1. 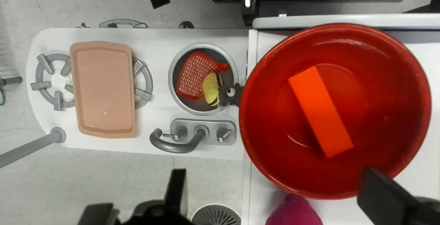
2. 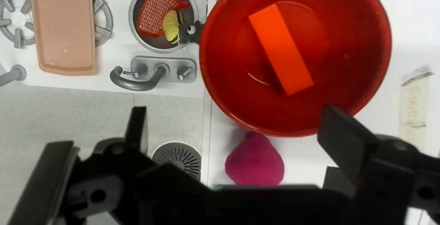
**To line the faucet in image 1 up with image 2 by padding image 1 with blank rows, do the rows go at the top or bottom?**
bottom

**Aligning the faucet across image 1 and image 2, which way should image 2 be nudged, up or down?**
down

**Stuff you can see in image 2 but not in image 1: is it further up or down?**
down

